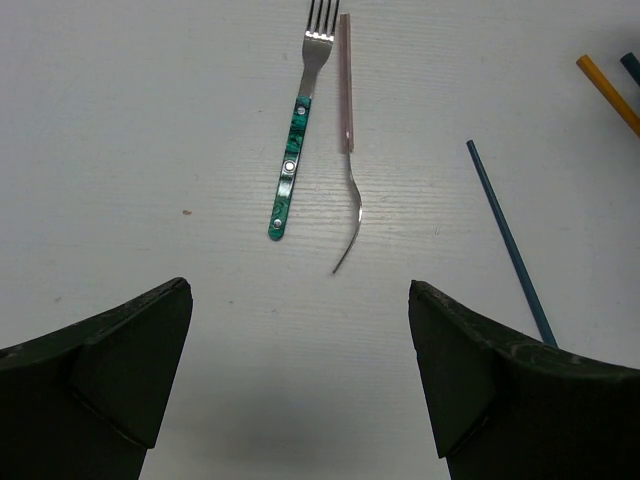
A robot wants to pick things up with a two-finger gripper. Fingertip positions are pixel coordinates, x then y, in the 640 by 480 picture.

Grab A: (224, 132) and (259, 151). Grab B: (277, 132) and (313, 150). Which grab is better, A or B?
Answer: B

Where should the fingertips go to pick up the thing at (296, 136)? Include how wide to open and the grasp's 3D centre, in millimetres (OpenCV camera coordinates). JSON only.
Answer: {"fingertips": [[269, 161], [311, 170]], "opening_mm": 34, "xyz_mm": [-17, -62, 313]}

